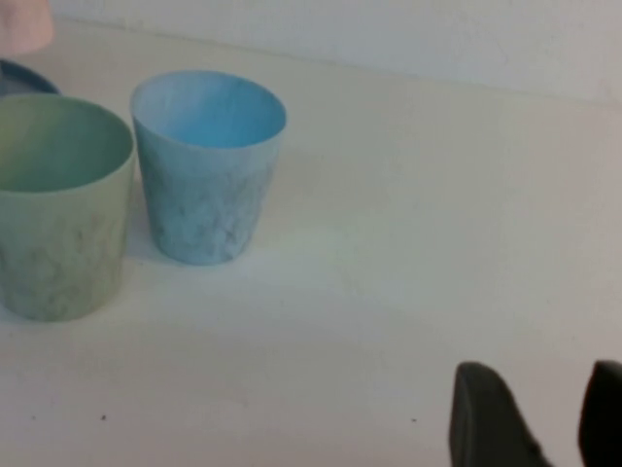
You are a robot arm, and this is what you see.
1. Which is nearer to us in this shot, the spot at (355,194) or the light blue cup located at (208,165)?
The light blue cup located at (208,165).
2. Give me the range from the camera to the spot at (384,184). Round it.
44 centimeters.
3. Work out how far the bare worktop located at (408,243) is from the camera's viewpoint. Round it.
40 centimeters.
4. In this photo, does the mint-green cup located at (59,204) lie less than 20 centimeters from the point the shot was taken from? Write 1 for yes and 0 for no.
0
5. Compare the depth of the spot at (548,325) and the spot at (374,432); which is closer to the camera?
The spot at (374,432).
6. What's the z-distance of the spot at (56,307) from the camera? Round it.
29 centimeters.
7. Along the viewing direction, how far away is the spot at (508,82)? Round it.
60 centimeters.
